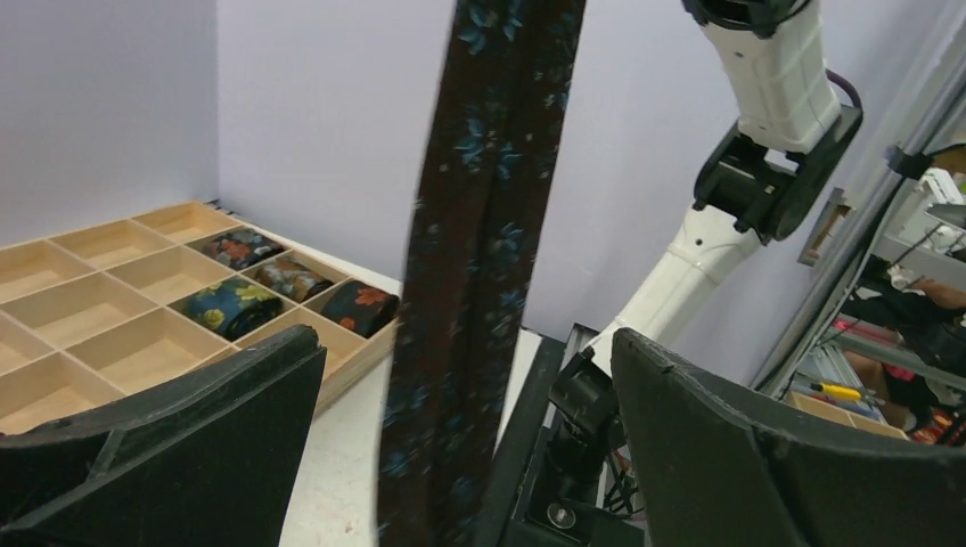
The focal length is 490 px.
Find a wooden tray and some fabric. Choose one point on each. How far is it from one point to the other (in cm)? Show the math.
Wooden tray: pixel (98, 336), depth ~ 51.8 cm
Fabric: pixel (232, 307), depth ~ 57.9 cm
Difference in the image plane ~ 11.8 cm
Depth difference = 57.9 - 51.8 = 6.1 cm
Distance = sqrt(difference in the image plane**2 + depth difference**2) = sqrt(11.8**2 + 6.1**2) = 13.3 cm
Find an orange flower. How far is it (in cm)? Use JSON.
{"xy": [370, 295], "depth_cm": 66.9}
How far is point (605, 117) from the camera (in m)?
0.691
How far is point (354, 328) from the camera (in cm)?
63.4
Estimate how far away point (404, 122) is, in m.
0.790
